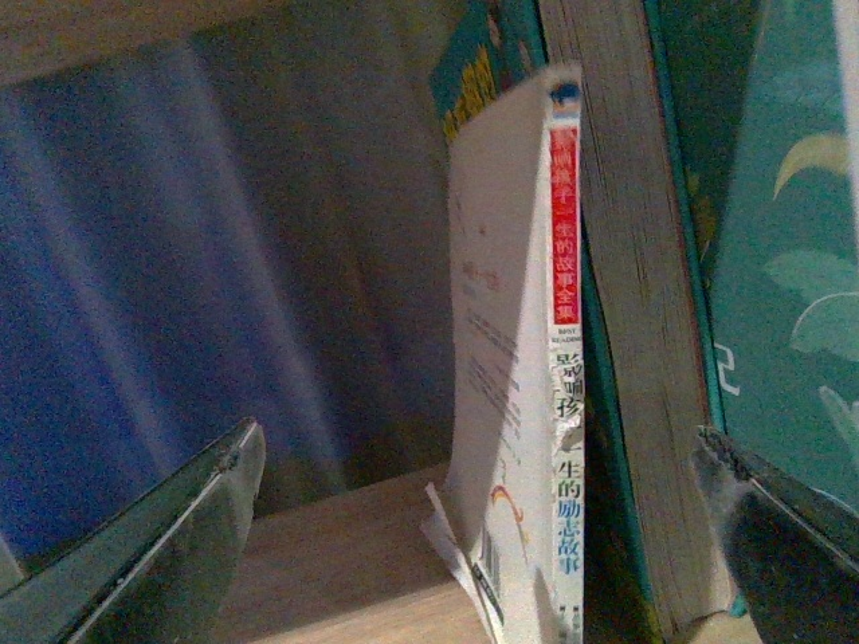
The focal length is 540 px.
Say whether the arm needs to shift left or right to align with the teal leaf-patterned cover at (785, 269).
right
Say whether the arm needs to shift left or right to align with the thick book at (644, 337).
right
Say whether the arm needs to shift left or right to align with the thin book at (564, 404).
right
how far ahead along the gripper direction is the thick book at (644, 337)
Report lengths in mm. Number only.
69
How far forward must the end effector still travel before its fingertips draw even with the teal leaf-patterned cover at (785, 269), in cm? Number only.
4.3
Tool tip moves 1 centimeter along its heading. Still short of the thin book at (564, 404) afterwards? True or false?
True.
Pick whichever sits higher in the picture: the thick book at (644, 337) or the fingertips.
The thick book at (644, 337).
